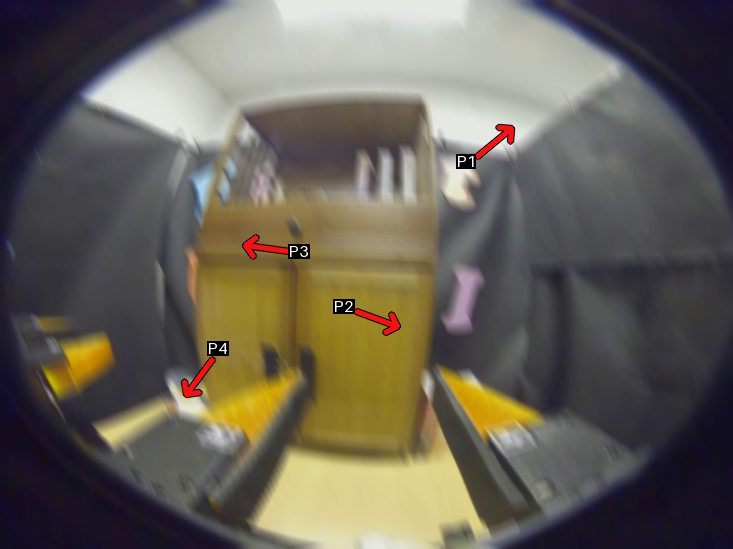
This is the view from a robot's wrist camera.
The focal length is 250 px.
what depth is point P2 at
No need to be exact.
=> 40 cm.
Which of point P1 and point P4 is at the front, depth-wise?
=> Point P4.
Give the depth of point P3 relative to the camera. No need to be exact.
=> 40 cm.
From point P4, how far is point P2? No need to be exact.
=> 65 cm.
